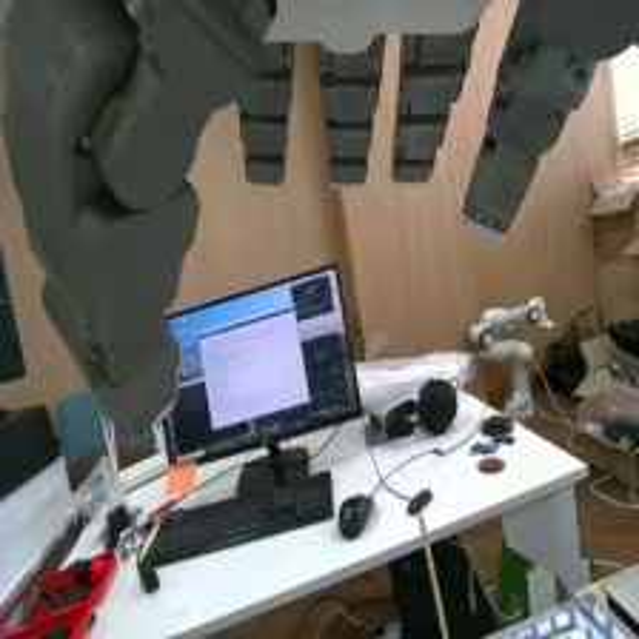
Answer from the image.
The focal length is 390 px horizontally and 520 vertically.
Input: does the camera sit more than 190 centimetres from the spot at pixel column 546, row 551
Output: no
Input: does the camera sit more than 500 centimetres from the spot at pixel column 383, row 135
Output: no
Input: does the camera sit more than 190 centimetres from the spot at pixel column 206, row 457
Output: no
